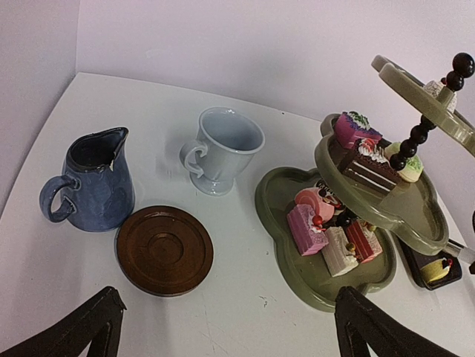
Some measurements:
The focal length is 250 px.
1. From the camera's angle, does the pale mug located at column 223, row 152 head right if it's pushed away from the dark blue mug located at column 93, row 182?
yes
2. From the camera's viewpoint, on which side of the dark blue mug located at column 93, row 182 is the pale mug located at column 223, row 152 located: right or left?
right
